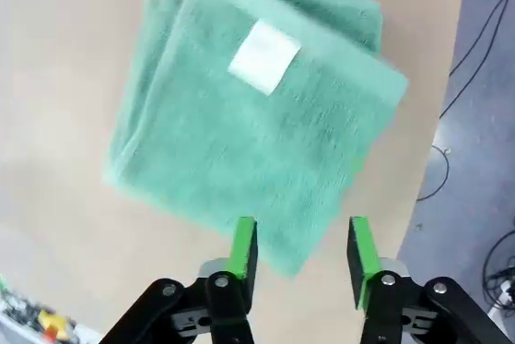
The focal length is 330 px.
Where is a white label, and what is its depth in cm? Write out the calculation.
Pixel: (263, 56)
Opposite edges: (248, 83), (280, 30)
Apparent size = √((280 - 248)² + (83 - 30)²) = 62 px
Physical size ≈ 3.6 cm
Distance from the camera = focal length · physical size / apparent size = 330 · 3.6 / 62 = 19.2 cm
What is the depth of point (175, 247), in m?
0.335
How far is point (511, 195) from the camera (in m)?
1.172
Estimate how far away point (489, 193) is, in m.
1.186
